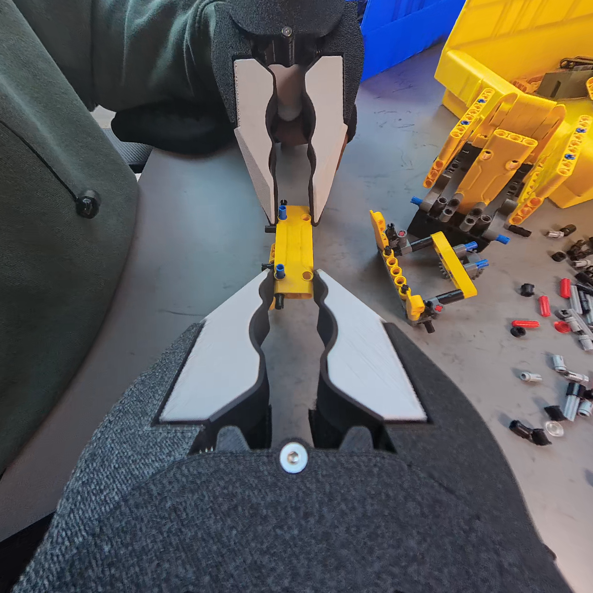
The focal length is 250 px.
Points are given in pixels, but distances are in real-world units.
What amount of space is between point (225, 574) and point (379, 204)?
0.252 metres

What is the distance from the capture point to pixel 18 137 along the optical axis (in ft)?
0.477

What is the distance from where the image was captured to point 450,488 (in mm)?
50

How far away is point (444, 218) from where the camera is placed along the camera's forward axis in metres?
0.188

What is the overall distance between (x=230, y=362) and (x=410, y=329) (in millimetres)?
146

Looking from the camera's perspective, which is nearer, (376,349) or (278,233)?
(376,349)

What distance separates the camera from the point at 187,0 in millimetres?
226

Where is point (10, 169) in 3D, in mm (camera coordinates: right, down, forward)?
(-164, -73, 143)

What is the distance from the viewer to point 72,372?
17.1 cm

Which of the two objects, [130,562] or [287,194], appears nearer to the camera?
[130,562]

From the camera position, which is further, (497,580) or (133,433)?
(133,433)

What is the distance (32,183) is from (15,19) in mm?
127

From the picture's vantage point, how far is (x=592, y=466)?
14.2cm

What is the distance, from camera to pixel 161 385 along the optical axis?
7.1 cm

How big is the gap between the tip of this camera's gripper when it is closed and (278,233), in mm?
31

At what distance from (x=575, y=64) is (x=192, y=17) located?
0.442 meters

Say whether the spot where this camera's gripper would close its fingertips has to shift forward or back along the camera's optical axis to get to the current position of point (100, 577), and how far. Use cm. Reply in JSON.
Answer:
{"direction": "back", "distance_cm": 11.5}

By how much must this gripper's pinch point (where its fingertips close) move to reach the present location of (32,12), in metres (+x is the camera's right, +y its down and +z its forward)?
(-0.224, -0.226, 0.058)

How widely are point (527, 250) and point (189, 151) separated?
338 mm

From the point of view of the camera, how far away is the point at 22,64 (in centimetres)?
16.8

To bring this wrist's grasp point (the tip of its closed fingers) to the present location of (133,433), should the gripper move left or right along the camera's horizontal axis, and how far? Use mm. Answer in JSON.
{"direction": "left", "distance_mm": 39}

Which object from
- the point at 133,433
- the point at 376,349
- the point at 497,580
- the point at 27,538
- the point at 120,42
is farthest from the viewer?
the point at 120,42

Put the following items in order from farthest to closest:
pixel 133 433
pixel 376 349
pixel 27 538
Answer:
pixel 27 538 > pixel 376 349 > pixel 133 433

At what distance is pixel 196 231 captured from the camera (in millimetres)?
228

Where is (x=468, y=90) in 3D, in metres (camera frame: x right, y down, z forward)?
(0.171, -0.206, 0.248)

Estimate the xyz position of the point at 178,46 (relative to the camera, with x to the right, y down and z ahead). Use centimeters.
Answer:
(-11.3, -24.0, 23.9)
